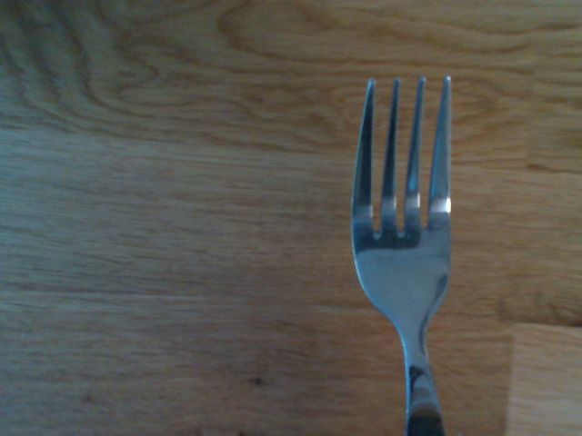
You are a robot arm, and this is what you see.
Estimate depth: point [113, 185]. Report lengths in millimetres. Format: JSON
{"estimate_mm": 186}
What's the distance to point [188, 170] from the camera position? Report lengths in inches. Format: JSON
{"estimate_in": 7.3}
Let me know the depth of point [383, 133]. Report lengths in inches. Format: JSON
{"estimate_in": 7.4}
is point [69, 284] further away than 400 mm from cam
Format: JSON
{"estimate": false}
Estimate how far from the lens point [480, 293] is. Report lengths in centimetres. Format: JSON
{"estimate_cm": 18.1}
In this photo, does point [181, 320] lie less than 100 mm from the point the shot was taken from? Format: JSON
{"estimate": false}
